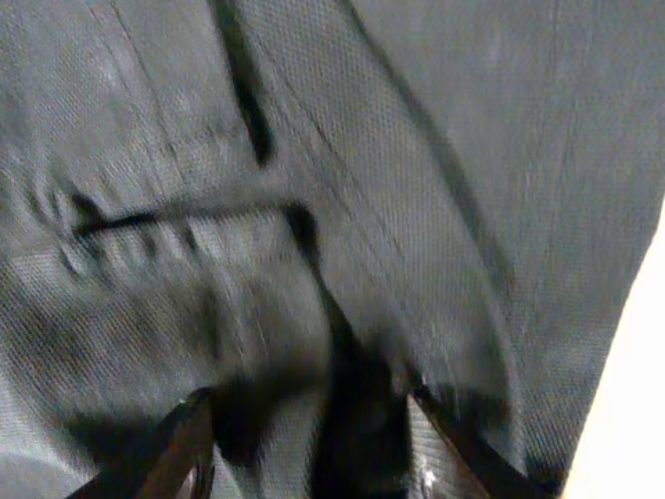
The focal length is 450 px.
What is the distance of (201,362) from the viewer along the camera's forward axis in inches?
3.83

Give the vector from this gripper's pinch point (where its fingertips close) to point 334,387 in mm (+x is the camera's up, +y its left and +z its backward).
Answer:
(5, -4, -2)

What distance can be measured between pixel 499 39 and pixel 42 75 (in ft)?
0.290

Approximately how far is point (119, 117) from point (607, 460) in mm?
123

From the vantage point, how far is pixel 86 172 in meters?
0.094

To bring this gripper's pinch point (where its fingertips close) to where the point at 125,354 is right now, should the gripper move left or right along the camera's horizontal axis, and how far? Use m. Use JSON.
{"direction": "left", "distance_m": 0.044}

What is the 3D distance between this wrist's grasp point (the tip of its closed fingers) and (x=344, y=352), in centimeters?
1.4

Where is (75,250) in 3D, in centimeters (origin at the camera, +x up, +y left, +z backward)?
(0.0, 5.6, -9.6)

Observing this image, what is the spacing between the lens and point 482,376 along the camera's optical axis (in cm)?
9.2

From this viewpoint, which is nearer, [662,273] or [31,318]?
[662,273]

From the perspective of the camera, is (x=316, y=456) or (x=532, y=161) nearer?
(x=532, y=161)

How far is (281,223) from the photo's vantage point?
8.9 cm

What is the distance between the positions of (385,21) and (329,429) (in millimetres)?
82

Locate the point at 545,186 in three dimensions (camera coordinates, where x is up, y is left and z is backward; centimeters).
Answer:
(1.1, -3.6, -7.7)

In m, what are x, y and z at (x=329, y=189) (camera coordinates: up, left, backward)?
(0.012, 0.001, -0.088)

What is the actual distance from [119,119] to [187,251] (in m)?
0.031

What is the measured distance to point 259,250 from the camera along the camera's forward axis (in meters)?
0.090

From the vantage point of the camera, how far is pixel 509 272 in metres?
0.083

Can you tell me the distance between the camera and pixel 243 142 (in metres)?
0.086

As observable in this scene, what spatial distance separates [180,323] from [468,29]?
79mm

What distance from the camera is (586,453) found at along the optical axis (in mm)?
94

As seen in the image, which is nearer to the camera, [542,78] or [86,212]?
[542,78]

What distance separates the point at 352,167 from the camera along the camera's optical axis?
0.085 meters
